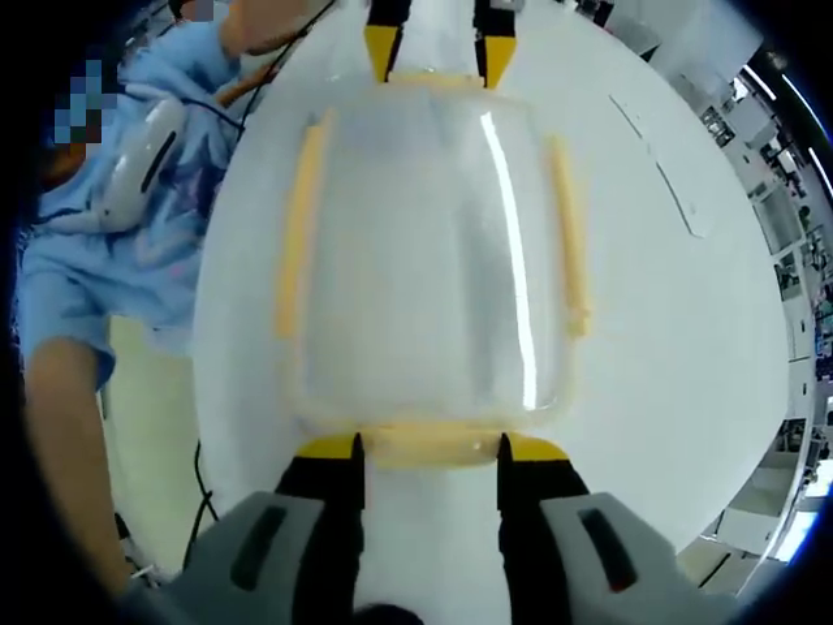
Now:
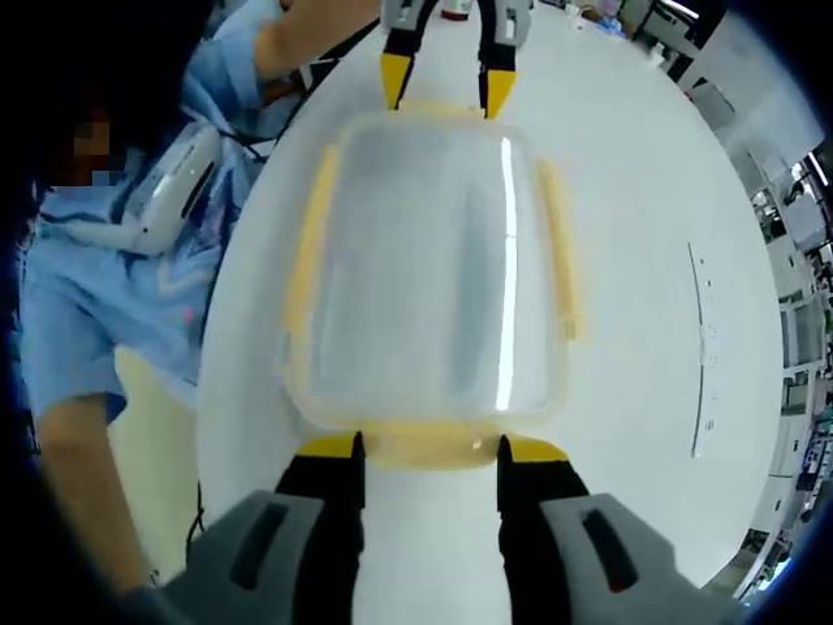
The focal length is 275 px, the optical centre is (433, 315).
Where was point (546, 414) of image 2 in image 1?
[524, 162]
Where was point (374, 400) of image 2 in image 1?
[380, 160]
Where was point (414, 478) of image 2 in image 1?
[428, 212]
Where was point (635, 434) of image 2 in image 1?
[617, 191]
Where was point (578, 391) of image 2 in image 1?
[544, 151]
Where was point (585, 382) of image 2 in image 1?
[547, 147]
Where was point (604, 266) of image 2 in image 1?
[533, 96]
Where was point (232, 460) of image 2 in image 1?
[236, 272]
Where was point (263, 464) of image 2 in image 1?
[272, 254]
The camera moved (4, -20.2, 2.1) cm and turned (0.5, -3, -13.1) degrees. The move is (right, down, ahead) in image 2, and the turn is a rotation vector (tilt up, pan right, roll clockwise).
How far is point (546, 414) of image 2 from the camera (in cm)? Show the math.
Same point in image 1: (524, 162)
Lens distortion: too large to triangulate
Depth ~ 20.0 cm
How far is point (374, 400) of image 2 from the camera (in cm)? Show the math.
Same point in image 1: (380, 160)
Lens distortion: too large to triangulate
Depth ~ 19.2 cm
